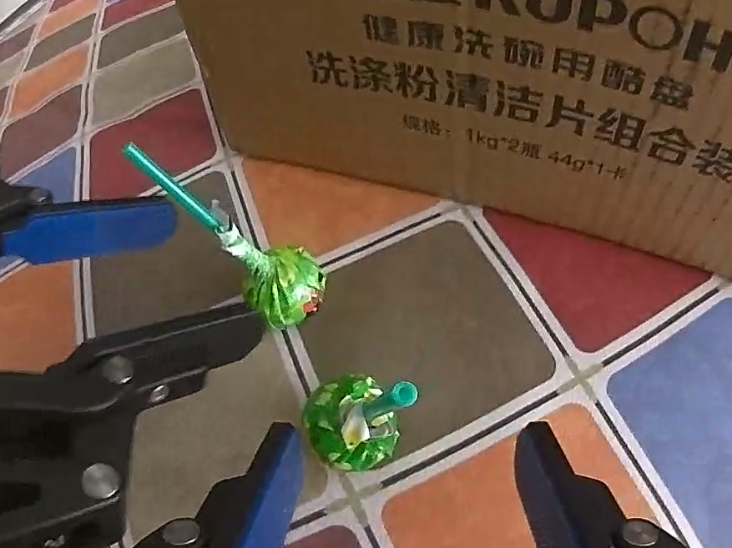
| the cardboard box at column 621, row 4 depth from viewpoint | 97 mm |
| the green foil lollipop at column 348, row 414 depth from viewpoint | 119 mm |
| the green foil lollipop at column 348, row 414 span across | 24 mm |
